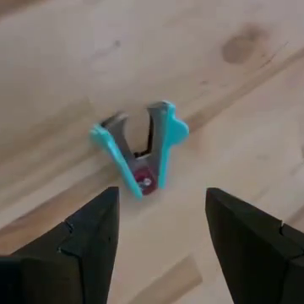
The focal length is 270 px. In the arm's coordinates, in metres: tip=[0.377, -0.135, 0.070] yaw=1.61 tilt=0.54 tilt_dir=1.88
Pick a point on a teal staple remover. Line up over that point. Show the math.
Teal staple remover: pixel (146, 170)
Going straight down, the gripper lands at: (97, 165)
Gap right in the image ≈ 0.027 m
Gap up in the image ≈ -0.003 m
Image right, in the arm's axes = (cos(yaw), sin(yaw)) = (cos(1.61), sin(1.61)) = (-0.039, 0.999)
Image up, in the arm's axes = (-sin(yaw), cos(yaw)) = (-0.999, -0.039)
Move = gap right × image right + gap up × image up = 0.027 × (-0.039, 0.999) + (-0.003) × (-0.999, -0.039) = (0.002, 0.027) m
Goal = tip + move = (0.377, -0.135) + (0.002, 0.027) = (0.379, -0.108) m
Length of the move = √(0.002² + 0.027²) = 0.027 m
Lined up before the move (within 0.02 m)? 0.027 ≥ 0.02, so no
